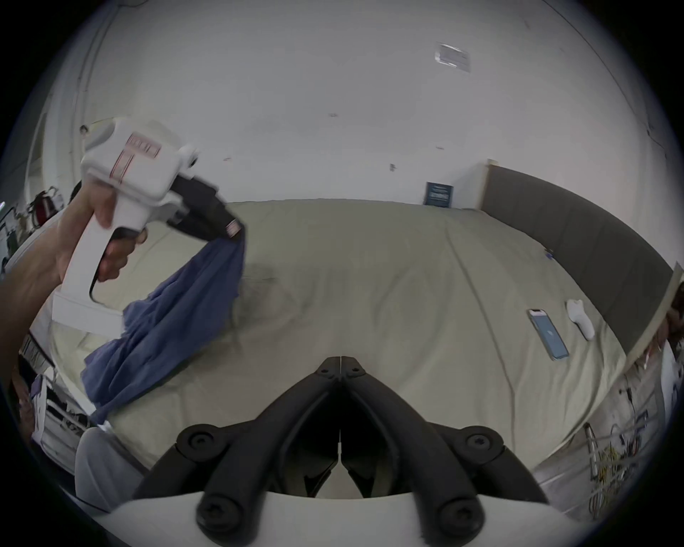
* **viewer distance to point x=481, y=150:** 89.0 centimetres
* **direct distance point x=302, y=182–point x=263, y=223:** 51.1 centimetres
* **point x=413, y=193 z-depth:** 108.6 centimetres
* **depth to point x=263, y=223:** 68.7 centimetres
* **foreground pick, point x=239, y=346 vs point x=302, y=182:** Point x=239, y=346
